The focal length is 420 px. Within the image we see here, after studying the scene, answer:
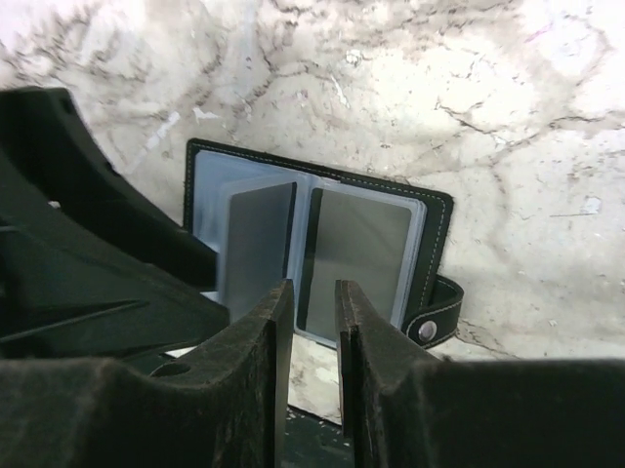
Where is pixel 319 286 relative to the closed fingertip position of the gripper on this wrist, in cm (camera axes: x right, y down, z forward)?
(0.3, 1.0, 8.7)

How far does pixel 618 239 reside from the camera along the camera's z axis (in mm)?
176

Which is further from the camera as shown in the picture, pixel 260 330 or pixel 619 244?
pixel 619 244

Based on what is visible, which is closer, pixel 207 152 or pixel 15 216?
pixel 15 216

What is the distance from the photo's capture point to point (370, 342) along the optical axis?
0.287ft

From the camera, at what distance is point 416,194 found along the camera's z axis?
206 mm

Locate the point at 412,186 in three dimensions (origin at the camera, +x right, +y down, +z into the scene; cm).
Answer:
(5.0, -2.3, 20.7)

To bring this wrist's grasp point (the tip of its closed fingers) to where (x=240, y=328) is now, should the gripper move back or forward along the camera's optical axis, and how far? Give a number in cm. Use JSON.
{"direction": "back", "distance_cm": 5.0}

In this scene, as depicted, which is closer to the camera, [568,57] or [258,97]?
[568,57]

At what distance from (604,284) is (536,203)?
4.8 cm

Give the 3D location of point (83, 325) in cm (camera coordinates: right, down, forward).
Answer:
(-8.8, 3.5, 16.6)

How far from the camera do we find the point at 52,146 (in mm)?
186

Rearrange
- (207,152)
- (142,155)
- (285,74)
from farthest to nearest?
(142,155) → (207,152) → (285,74)

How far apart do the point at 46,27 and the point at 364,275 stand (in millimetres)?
271

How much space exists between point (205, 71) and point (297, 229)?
10.6 centimetres

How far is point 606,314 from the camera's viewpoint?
18.5 centimetres

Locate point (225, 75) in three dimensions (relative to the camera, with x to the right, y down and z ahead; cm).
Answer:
(-4.9, -9.0, 24.2)

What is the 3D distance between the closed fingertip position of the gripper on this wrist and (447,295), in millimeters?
91

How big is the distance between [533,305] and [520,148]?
76mm

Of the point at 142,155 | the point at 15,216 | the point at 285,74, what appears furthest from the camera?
the point at 142,155

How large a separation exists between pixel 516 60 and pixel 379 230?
98 millimetres

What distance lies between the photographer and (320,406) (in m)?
0.268

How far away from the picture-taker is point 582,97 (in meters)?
0.170

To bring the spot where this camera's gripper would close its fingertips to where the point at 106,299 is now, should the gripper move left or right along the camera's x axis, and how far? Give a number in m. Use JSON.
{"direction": "left", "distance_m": 0.079}

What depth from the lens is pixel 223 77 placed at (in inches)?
9.54

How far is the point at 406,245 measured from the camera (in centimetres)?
20.9

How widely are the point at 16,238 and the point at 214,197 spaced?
115 millimetres
